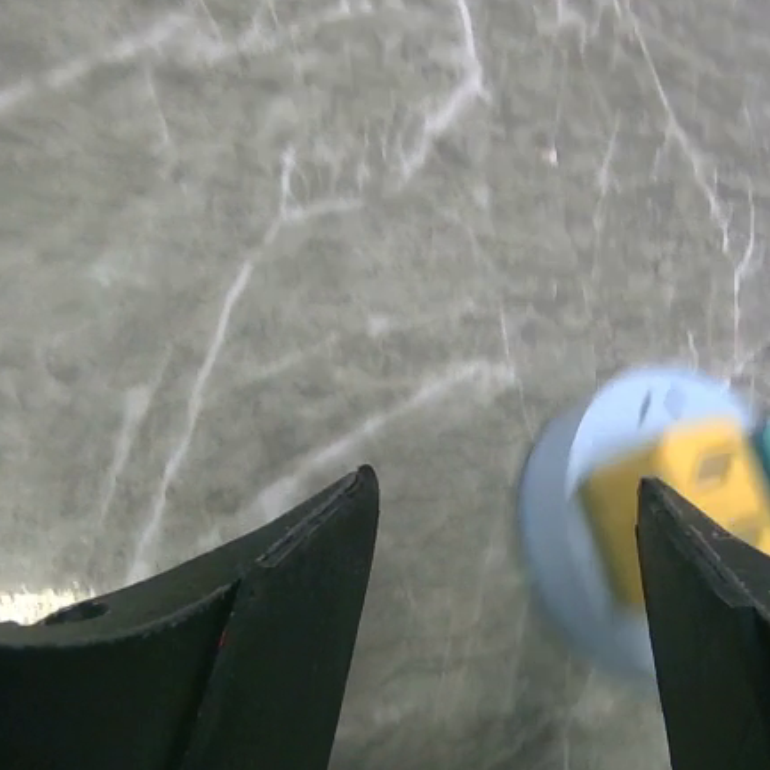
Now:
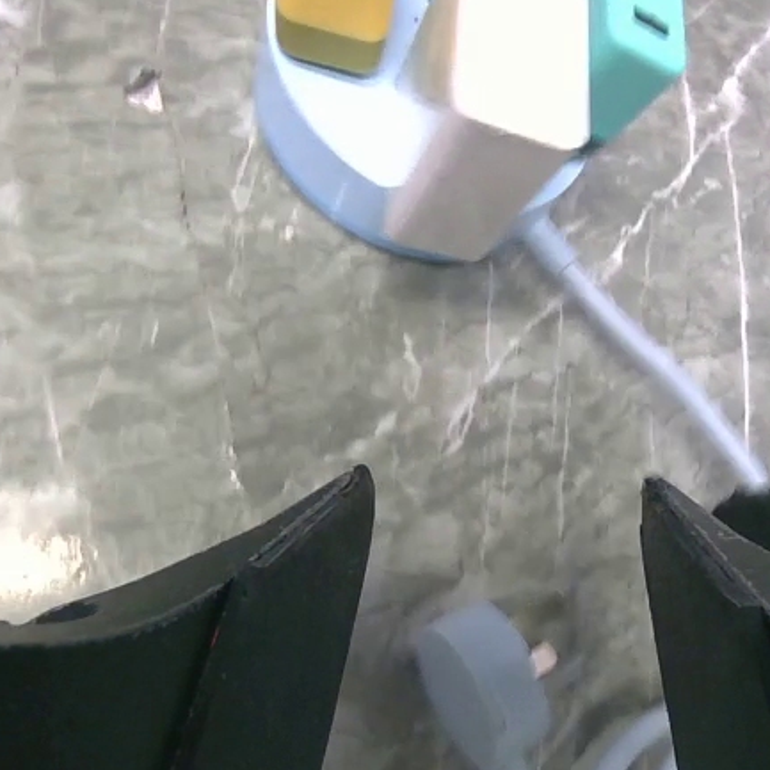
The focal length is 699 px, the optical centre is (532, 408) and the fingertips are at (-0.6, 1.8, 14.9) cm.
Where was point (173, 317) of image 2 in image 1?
[564, 284]
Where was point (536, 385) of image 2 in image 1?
[765, 386]
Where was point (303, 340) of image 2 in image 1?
[633, 318]
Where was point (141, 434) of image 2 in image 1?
[548, 349]
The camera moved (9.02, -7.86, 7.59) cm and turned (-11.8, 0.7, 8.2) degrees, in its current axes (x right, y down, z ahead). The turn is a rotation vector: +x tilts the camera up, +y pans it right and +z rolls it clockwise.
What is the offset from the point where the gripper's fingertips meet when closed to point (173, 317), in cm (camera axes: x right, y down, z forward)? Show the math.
In image 1: (564, 284)
Lens distortion: small
With the camera's turn undone = (564, 284) rotated by (11.8, -0.7, -8.2) degrees = (527, 125)
Shift in x = 527 - 173 = 354 px
Pixels from centre = 527 - 532 = -5 px
Depth = (focal length · move right - pixels from centre · move ahead) / shift = (699 · 9.02 - (-5) · 7.59) / 354 = (6304.98 - (-37.95)) / 354 = 6342.93 / 354 = 17.9 cm
Right of the camera = (x - centre x) · depth / focal length = (173 - 532) · 17.9 / 699 = -9.2 cm
Down from the camera = (y - centre y) · depth / focal length = (317 - 408) · 17.9 / 699 = -2.3 cm
From the fingertips = (right, down, depth) - fingertips = (-9.2, -2.3, 17.9) - (-0.6, 1.8, 14.9) = (-8.6, -4.1, 3.0) cm
Would the fingertips close on that exact spot? no
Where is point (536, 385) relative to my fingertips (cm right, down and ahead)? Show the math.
In image 1: (765, 386)
Lens distortion: small
With the camera's turn undone = (765, 386) rotated by (11.8, -0.7, -8.2) degrees = (747, 206)
Shift in x = 747 - 536 = 211 px
Pixels from centre = 747 - 532 = 215 px
Depth = (focal length · move right - pixels from centre · move ahead) / shift = (699 · 9.02 - 215 · 7.59) / 211 = (6304.98 - 1631.85) / 211 = 4673.13 / 211 = 22.1 cm
Right of the camera = (x - centre x) · depth / focal length = (536 - 532) · 22.1 / 699 = 0.1 cm
Down from the camera = (y - centre y) · depth / focal length = (385 - 408) · 22.1 / 699 = -0.7 cm
From the fingertips = (right, down, depth) - fingertips = (0.1, -0.7, 22.1) - (-0.6, 1.8, 14.9) = (0.7, -2.5, 7.2) cm
Would the fingertips close on that exact spot? no
